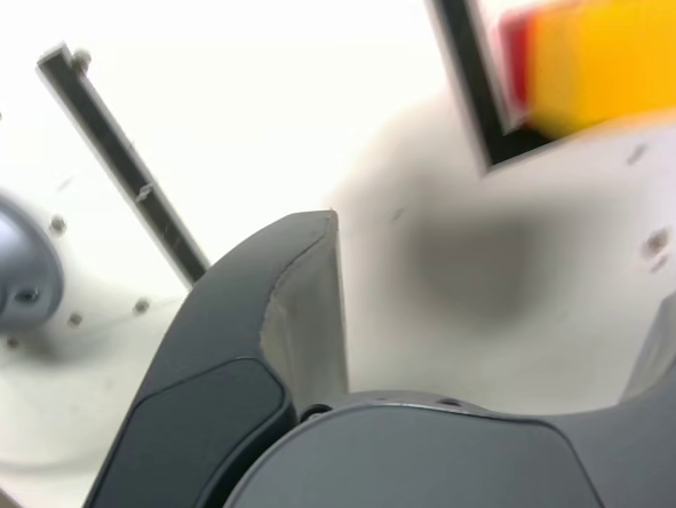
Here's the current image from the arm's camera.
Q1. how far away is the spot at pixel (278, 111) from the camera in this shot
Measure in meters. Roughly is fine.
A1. about 0.23 meters

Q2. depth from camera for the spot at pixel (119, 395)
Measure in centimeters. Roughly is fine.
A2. about 33 centimeters

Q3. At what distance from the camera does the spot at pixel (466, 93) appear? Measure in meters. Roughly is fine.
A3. about 0.22 meters

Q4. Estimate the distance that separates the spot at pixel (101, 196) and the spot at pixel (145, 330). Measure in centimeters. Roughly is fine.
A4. about 10 centimeters

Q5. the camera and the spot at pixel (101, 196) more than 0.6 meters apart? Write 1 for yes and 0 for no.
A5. 0

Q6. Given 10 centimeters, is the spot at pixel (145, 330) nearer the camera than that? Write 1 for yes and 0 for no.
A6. 0

